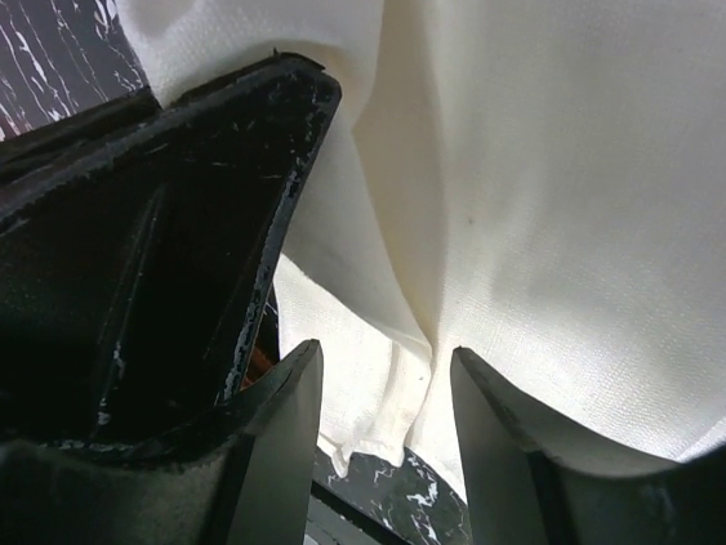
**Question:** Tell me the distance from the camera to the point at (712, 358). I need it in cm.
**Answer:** Approximately 12.9 centimeters

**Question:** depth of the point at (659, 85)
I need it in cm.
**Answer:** Approximately 10.5 centimeters

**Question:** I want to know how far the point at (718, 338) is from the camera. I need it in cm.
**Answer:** Approximately 12.5 centimeters

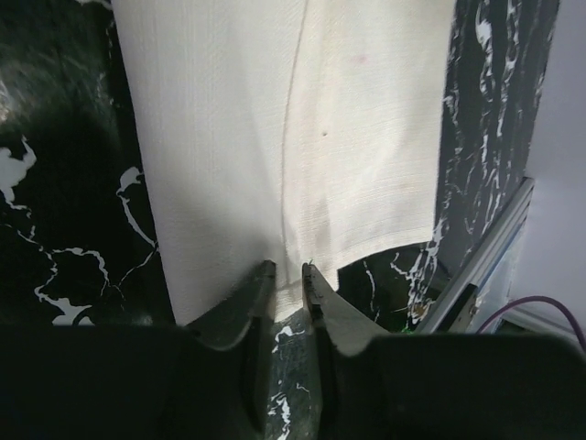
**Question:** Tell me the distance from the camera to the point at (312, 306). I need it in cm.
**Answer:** Approximately 9.5 centimeters

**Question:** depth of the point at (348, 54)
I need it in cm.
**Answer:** Approximately 14.9 centimeters

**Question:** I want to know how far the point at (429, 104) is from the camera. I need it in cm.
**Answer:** Approximately 20.1 centimeters

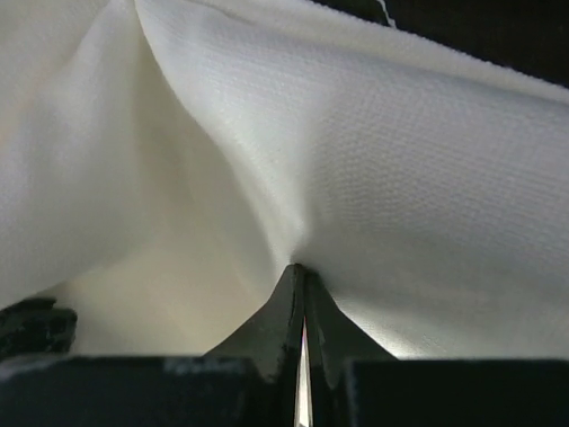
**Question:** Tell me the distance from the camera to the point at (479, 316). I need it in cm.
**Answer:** Approximately 9.5 centimeters

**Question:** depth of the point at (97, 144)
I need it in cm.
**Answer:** Approximately 11.8 centimeters

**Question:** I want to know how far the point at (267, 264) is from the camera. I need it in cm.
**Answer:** Approximately 14.0 centimeters

